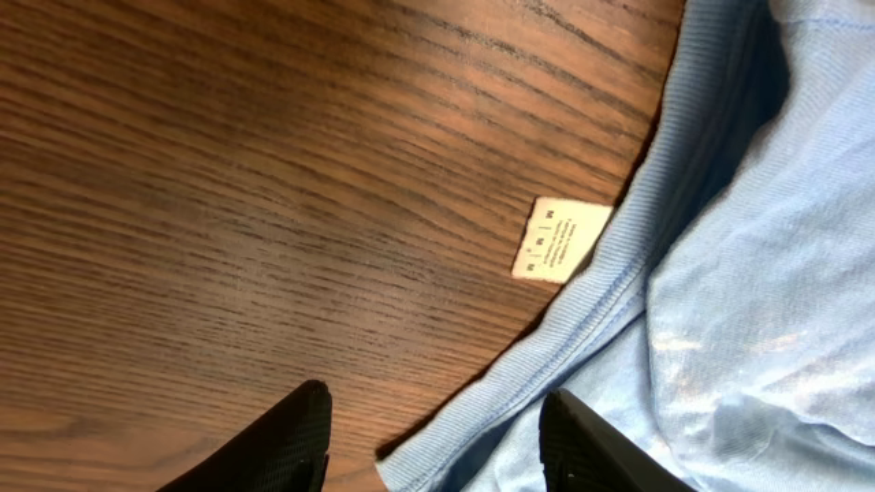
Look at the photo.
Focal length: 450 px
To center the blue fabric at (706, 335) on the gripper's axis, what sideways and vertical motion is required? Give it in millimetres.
It's 94 millimetres right and 23 millimetres down in the gripper's frame.

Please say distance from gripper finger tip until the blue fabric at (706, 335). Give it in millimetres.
Around 111 millimetres to the blue fabric at (706, 335).

